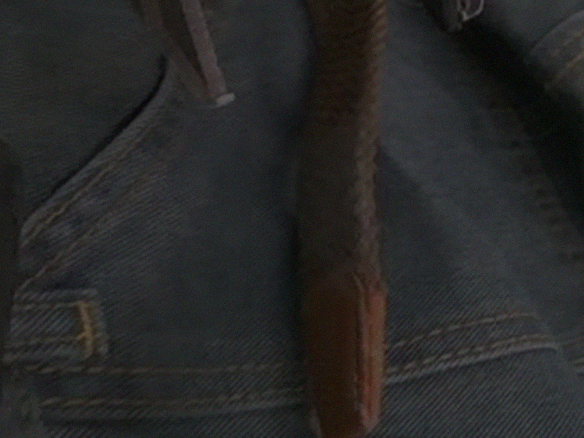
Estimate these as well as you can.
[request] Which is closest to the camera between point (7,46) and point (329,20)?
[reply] point (7,46)
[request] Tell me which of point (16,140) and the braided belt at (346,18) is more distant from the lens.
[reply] braided belt at (346,18)
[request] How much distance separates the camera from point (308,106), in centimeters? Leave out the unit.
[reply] 23.2
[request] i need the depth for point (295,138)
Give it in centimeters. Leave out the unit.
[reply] 22.8
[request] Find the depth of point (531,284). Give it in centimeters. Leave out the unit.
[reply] 25.3
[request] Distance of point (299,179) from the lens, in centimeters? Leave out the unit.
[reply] 22.1
